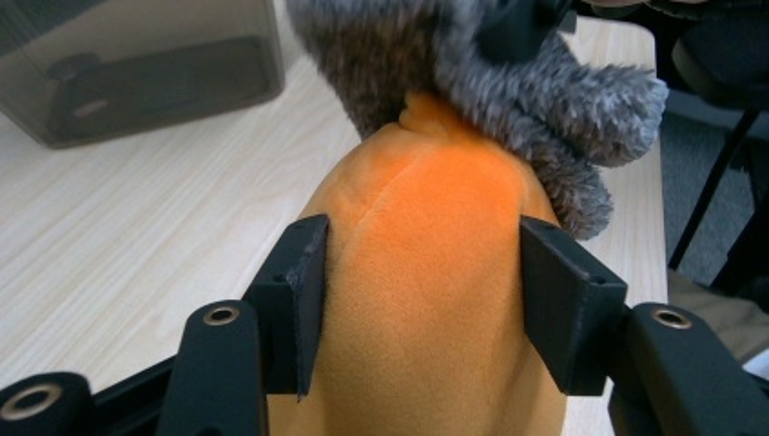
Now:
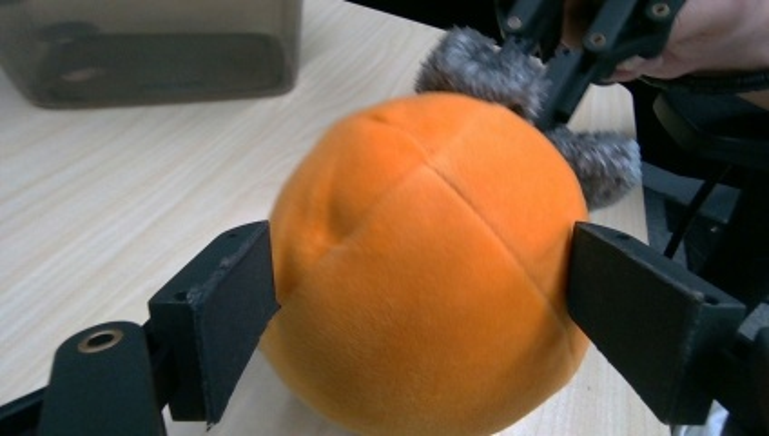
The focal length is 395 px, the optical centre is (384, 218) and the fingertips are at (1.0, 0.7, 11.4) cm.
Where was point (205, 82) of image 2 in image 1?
[197, 99]
